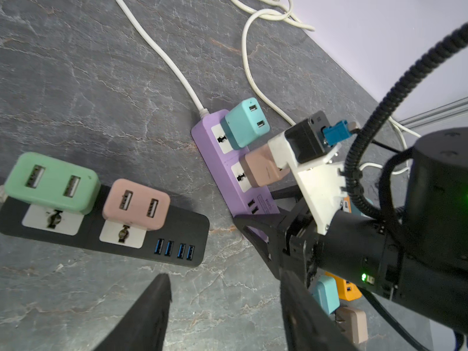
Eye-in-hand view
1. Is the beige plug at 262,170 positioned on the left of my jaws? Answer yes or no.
no
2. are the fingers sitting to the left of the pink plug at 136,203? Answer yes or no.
no
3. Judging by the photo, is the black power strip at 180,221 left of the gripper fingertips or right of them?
left
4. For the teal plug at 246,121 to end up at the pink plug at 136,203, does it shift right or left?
left
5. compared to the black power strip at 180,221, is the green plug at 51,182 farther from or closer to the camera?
closer
